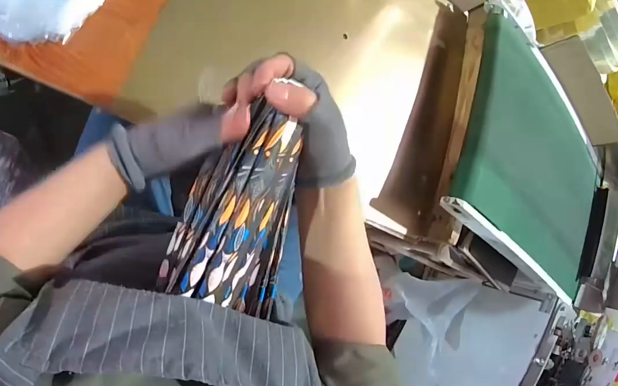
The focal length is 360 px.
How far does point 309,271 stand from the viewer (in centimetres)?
35.1

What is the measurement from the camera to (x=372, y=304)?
34.6 cm

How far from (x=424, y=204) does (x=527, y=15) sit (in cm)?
87.9

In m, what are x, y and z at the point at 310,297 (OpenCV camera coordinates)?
(0.004, 0.107, 0.355)

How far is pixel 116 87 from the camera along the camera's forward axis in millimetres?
397

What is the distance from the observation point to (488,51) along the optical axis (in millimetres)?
565

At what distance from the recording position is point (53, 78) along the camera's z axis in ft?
1.148

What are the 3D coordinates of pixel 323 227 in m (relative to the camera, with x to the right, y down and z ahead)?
(0.014, 0.032, 0.328)

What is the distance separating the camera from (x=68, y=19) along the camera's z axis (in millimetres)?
327

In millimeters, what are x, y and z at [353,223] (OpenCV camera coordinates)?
(41, 28, 326)

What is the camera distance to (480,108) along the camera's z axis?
1.786 ft

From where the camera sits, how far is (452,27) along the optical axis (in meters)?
0.653

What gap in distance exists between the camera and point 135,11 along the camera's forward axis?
0.386 metres
